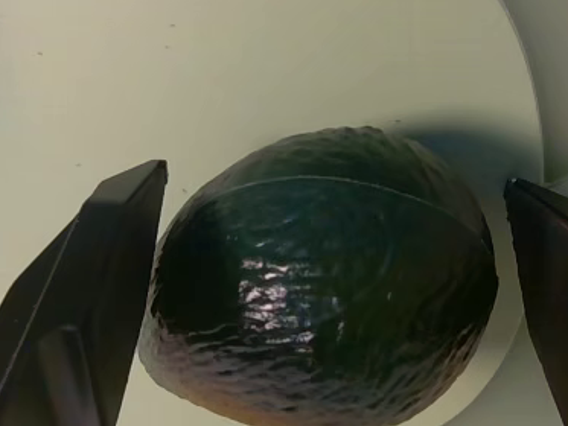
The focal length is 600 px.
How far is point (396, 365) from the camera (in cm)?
9.4
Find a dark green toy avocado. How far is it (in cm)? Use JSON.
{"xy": [325, 295], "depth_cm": 9.2}
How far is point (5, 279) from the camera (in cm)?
19.4
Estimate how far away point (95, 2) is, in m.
0.145
